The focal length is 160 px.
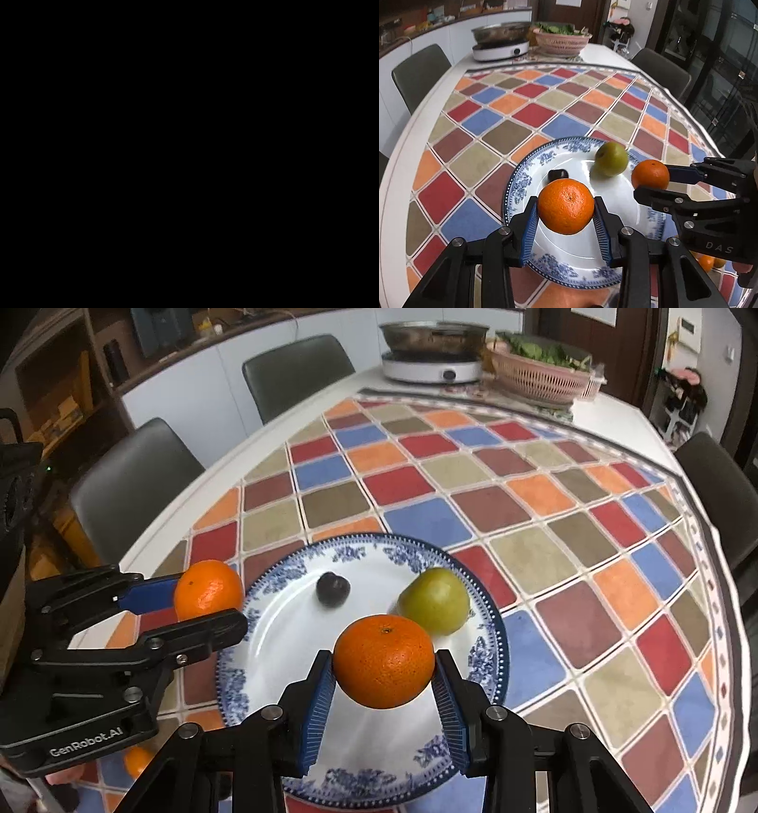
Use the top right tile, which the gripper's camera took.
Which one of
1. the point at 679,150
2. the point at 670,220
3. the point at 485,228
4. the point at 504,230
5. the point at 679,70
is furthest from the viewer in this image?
the point at 679,70

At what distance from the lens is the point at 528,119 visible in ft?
0.989

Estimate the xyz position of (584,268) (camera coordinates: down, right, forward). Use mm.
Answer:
(125, 18, 145)

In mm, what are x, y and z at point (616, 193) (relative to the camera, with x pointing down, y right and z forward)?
(56, 68, 218)

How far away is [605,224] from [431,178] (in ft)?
0.868

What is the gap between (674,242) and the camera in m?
0.060

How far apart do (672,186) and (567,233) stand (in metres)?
0.238

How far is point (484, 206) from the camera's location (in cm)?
18.4

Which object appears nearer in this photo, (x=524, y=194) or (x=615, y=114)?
(x=524, y=194)

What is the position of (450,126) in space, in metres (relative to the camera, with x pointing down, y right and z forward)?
(-0.058, -0.243, 0.267)

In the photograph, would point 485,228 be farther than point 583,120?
No

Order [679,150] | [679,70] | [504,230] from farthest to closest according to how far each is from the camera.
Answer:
1. [679,70]
2. [679,150]
3. [504,230]

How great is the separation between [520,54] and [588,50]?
0.401 meters

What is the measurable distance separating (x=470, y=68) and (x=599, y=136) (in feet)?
1.782

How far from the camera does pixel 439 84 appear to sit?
0.394m

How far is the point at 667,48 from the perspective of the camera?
1539mm

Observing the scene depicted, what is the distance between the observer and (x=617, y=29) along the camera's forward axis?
1465 millimetres

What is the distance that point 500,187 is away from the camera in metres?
0.206

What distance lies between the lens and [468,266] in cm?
5.3

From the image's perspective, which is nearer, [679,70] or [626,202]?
[626,202]

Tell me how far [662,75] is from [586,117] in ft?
1.876

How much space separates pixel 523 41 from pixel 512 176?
58.9 centimetres

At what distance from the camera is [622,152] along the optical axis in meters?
0.212
